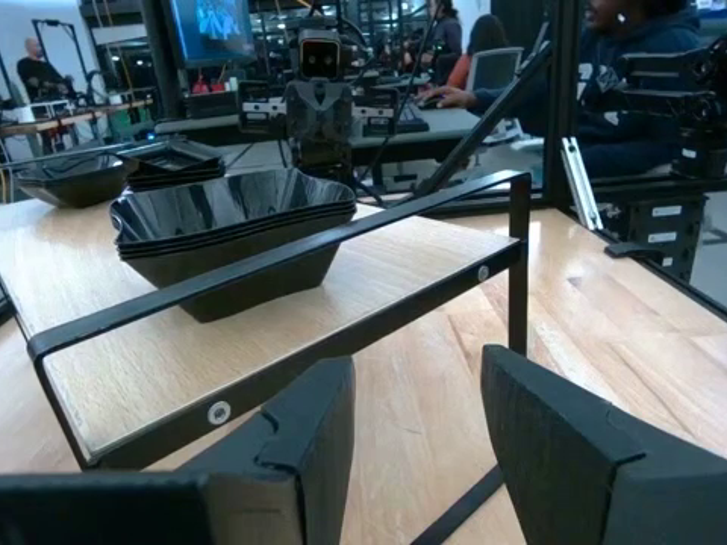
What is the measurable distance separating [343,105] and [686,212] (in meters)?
0.568

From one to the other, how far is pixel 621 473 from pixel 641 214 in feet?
2.631

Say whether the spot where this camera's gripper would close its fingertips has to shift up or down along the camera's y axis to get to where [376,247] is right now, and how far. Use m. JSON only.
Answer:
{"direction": "up", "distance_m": 0.033}

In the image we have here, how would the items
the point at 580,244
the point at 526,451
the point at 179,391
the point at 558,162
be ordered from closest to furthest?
the point at 526,451 < the point at 179,391 < the point at 580,244 < the point at 558,162

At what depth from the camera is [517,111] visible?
2.540 feet

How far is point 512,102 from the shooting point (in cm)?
69.4

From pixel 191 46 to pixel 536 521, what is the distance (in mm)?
1211

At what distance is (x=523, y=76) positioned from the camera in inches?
26.89

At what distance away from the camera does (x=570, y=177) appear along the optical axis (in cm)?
68.8

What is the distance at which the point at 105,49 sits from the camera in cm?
457.8

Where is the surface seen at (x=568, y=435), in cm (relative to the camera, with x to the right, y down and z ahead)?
(2.9, 2.3, 6.7)

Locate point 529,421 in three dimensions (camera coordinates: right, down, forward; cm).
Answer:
(2.7, 2.4, 7.9)

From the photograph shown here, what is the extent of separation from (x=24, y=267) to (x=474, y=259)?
233mm

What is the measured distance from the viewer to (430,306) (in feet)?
0.628

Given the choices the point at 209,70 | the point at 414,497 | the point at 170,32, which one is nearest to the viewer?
the point at 414,497

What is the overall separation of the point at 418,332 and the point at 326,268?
267 mm

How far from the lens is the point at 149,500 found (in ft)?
0.117

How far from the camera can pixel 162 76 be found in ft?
3.512

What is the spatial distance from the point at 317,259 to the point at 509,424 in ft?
0.387

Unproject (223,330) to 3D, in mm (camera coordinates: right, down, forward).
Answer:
(-49, 21, 173)

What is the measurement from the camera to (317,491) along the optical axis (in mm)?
68

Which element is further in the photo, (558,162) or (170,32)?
(170,32)

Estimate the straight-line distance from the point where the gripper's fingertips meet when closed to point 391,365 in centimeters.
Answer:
30.1

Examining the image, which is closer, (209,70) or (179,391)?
(179,391)

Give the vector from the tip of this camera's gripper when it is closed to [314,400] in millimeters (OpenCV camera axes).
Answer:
(-19, 0, -31)

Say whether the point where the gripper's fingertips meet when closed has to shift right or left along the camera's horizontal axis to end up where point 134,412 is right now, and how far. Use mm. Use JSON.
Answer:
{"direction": "left", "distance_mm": 74}
